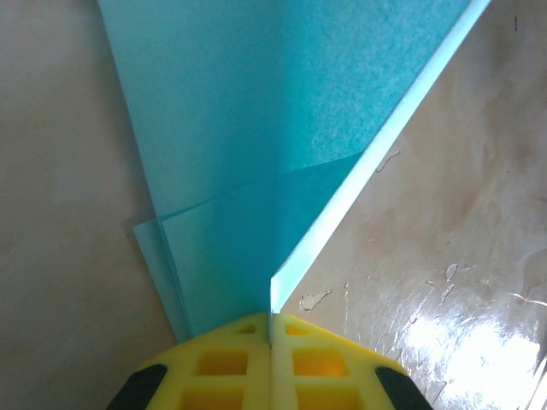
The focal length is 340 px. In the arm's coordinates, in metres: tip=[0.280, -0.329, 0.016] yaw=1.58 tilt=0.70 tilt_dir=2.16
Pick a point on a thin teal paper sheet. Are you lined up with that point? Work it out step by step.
Thin teal paper sheet: at (257, 100)
Spot straight below the gripper: (266, 327)
Gap right in the image ≈ -0.004 m
Gap up in the image ≈ 0.062 m
Image right, in the arm's axes = (cos(yaw), sin(yaw)) = (cos(1.58), sin(1.58)) = (-0.009, 1.000)
Image up, in the arm's axes = (-sin(yaw), cos(yaw)) = (-1.000, -0.009)
Move = gap right × image right + gap up × image up = -0.004 × (-0.009, 1.000) + 0.062 × (-1.000, -0.009) = (-0.062, -0.005) m
Target = tip + move = (0.280, -0.329) + (-0.062, -0.005) = (0.218, -0.334) m
Length of the move = √((-0.062)² + (-0.005)²) = 0.062 m
Lined up (within 0.02 m)? 0.062 ≥ 0.02, so no
